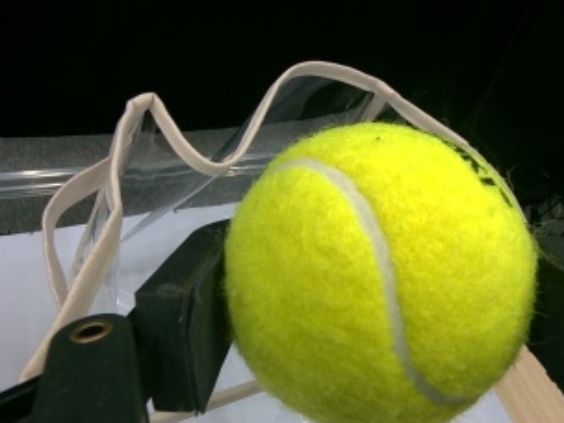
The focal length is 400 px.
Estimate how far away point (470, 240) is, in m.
0.066
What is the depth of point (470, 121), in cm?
143.7
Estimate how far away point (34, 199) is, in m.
1.149
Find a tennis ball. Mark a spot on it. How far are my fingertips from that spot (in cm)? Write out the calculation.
Where the fingertips would meet: at (368, 245), depth ≈ 11.2 cm
Tennis ball: at (383, 256), depth ≈ 6.3 cm
Forward = object depth - fingertip depth = 6.3 - 11.2 = -4.9 cm
Right of the fingertips ≈ -0.2 cm
Down from the fingertips ≈ -0.1 cm
Distance = sqrt(forward^2 + right^2 + down^2) = sqrt((-4.9)^2 + (-0.2)^2 + (-0.1)^2) = 4.9 cm
